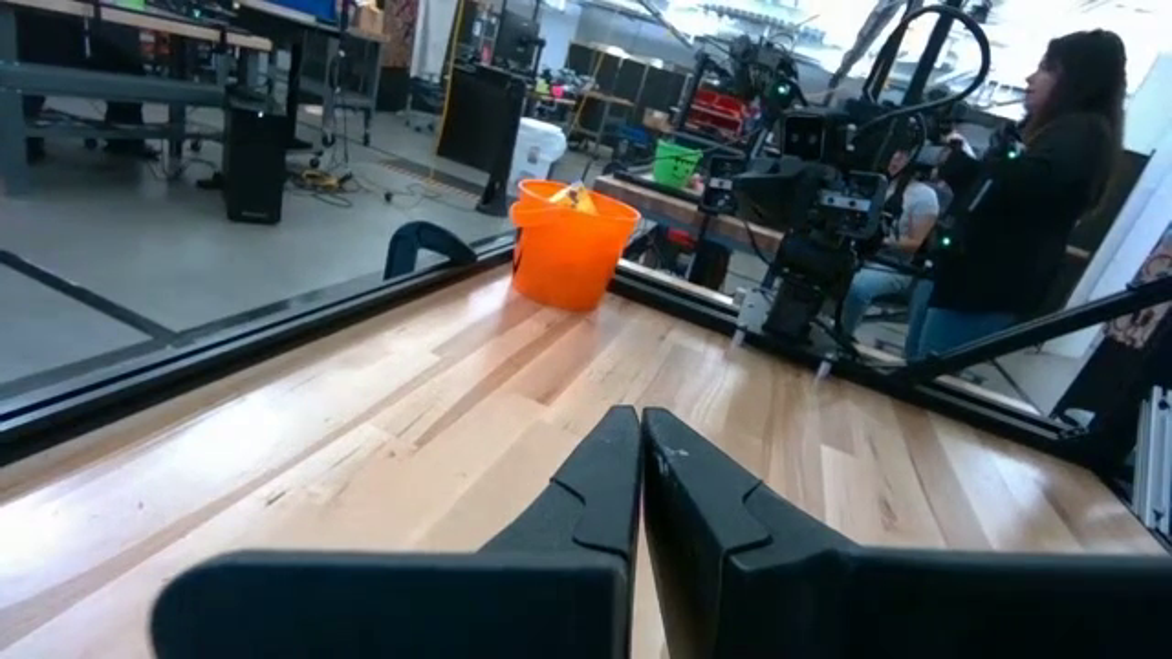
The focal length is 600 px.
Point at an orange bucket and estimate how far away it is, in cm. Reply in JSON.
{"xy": [572, 240], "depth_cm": 64.1}
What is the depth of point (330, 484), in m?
0.330
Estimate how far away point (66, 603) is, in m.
0.232
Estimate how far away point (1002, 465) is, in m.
0.605
